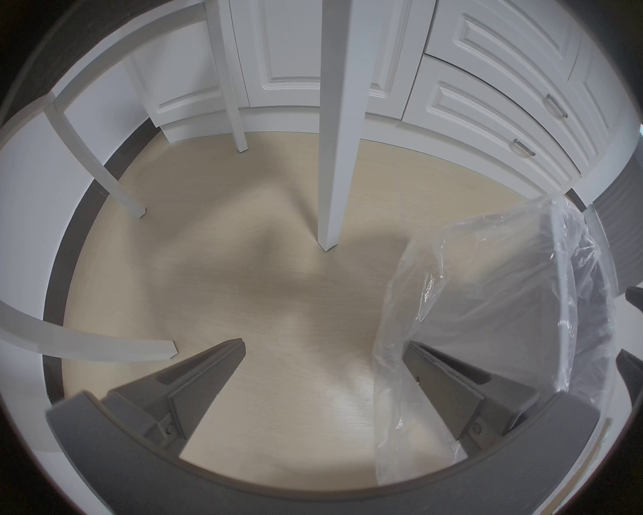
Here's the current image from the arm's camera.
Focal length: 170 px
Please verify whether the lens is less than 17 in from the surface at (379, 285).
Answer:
Yes
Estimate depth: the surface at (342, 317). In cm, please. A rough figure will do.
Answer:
About 25 cm
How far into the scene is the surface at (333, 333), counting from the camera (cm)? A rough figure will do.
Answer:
About 24 cm
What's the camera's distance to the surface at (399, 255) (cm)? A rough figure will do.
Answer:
About 30 cm
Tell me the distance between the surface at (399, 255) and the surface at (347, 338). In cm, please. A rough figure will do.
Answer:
About 17 cm
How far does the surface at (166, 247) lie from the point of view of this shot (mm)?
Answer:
About 291 mm
